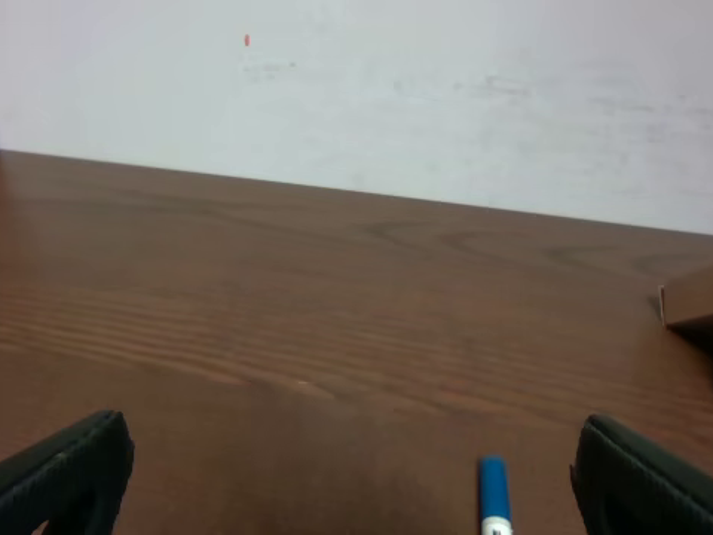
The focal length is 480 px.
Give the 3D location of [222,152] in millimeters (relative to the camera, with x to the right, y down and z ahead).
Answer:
(-175, -150, 627)

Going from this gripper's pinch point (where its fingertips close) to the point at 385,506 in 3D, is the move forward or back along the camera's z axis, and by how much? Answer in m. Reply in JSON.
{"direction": "forward", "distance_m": 0.169}

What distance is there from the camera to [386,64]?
0.548 metres

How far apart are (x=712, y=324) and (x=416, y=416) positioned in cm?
26.1

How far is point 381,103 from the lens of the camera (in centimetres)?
56.9

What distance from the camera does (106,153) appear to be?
648 millimetres

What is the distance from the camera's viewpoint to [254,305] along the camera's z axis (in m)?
0.410

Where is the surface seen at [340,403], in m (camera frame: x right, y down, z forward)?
(-0.011, 0.091, 0.325)

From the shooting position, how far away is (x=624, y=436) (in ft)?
0.270

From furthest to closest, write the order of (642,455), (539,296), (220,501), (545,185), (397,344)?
(545,185) → (539,296) → (397,344) → (220,501) → (642,455)

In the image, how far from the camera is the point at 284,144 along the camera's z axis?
61.1 cm

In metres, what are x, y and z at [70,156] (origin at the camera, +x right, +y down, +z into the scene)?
(-0.396, -0.153, 0.657)

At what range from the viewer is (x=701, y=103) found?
20.70 inches

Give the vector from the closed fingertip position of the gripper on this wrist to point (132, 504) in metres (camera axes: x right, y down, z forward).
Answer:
(-0.116, 0.092, 0.157)

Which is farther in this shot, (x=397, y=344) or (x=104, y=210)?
(x=104, y=210)

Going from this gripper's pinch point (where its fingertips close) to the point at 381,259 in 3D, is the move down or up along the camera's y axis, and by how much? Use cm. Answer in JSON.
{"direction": "up", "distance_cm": 4.2}

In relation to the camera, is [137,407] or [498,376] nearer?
[137,407]

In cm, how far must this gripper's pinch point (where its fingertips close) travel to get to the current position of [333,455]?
21.0

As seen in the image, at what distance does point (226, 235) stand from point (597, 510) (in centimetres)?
46.6

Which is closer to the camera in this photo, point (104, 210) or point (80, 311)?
point (80, 311)

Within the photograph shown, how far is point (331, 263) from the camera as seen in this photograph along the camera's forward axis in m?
0.476

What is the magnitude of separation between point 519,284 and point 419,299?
0.350ft

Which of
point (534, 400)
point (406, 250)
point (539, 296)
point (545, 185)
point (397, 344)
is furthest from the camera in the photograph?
point (545, 185)

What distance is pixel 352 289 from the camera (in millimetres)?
443

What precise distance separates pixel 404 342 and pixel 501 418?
0.308ft

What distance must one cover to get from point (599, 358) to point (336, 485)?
0.240 m

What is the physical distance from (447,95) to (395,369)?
34.6cm
